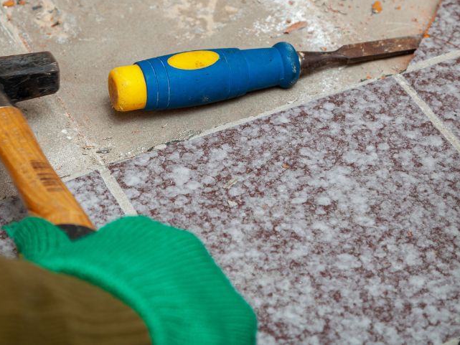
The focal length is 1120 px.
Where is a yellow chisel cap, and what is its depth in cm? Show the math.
Pixel: (127, 88)
Edges: (125, 66), (130, 110)
Size in the image = sqrt((130 - 125)^2 + (110 - 66)^2) = 44 px
Real size: about 3.0 cm
Distance from the camera = focal length * real size / size in the image = 1120 * 3.0 / 44 = 76.4 cm
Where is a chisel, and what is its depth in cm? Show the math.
Pixel: (231, 71)
Edges: (108, 92), (418, 41)
Size in the image = sqrt((418 - 108)^2 + (92 - 41)^2) = 314 px
Real size: about 21.6 cm
Distance from the camera = focal length * real size / size in the image = 1120 * 21.6 / 314 = 77.0 cm
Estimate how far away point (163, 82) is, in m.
0.752
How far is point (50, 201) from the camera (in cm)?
65.5
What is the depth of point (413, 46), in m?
0.838
